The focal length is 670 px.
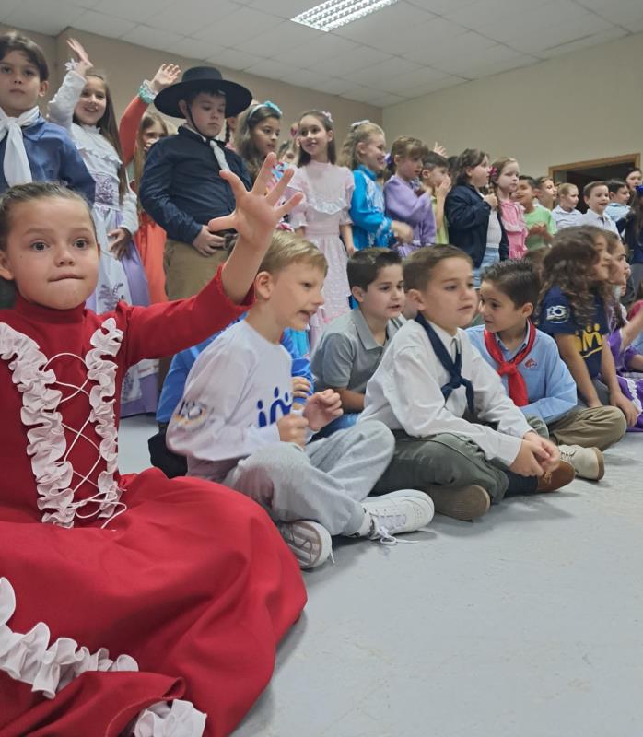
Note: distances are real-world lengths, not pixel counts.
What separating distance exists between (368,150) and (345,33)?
141 inches

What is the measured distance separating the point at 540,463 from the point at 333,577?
0.70 metres

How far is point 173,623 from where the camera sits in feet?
2.99

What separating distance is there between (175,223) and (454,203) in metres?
1.90

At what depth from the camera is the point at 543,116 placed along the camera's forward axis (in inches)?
290

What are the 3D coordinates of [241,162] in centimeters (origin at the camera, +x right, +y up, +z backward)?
(-32, 82, -266)

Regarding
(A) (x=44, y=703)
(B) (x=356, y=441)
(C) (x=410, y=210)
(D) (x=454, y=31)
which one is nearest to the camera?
(A) (x=44, y=703)

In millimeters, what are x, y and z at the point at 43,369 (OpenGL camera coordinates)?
(-435, -2, -1046)

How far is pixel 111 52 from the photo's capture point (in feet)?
20.1

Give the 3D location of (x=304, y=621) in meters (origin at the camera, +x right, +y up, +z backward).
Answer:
(-0.03, -0.43, -1.13)

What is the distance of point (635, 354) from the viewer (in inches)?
121

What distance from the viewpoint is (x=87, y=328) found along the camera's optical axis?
1.13m

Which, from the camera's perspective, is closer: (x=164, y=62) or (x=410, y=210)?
(x=410, y=210)

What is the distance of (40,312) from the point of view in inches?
41.6

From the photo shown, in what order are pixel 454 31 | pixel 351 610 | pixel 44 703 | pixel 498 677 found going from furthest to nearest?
1. pixel 454 31
2. pixel 351 610
3. pixel 498 677
4. pixel 44 703

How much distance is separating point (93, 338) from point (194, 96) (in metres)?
1.74

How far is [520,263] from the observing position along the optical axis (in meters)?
2.33

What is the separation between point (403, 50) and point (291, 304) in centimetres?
616

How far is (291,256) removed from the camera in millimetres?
1620

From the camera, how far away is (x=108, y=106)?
2836 millimetres

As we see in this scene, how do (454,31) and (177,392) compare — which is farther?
(454,31)

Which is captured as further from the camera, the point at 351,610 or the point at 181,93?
the point at 181,93

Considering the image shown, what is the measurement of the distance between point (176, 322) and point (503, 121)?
749 centimetres
